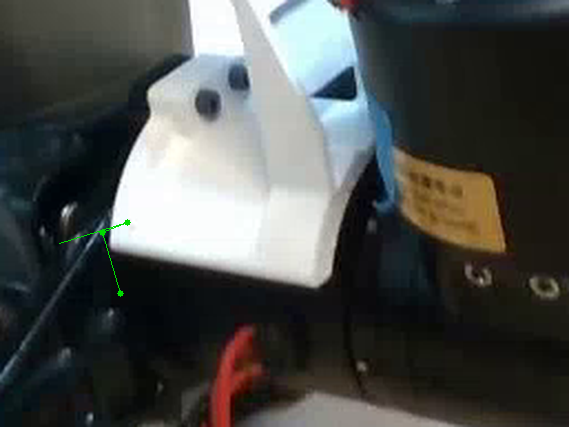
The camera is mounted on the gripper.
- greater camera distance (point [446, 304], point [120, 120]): point [120, 120]
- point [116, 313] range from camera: 10.8 inches
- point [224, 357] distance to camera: 10.3 inches
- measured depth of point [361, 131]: 9.5 inches
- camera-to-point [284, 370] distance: 10.5 inches
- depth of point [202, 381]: 11.2 inches
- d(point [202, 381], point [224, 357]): 0.9 inches
